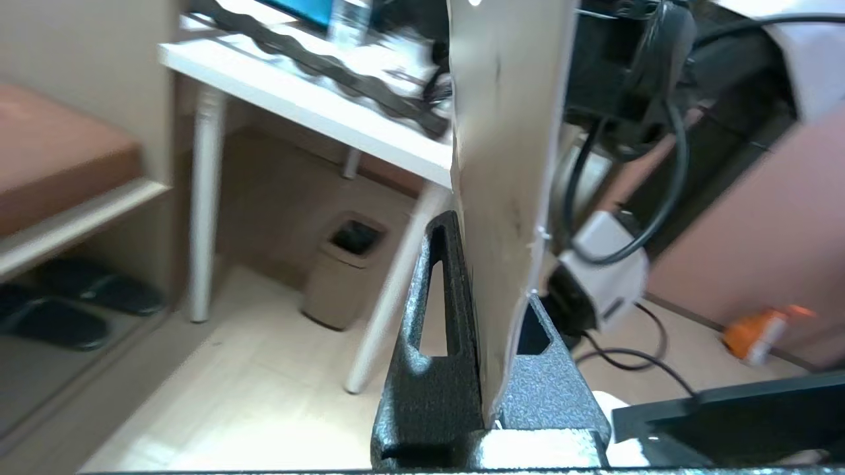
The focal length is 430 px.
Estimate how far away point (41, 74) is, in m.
0.81
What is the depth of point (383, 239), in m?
1.22
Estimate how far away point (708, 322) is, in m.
2.05
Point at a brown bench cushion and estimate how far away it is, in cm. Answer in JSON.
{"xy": [68, 157], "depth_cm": 72.0}
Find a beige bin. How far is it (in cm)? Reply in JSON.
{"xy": [338, 285], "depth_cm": 118.9}
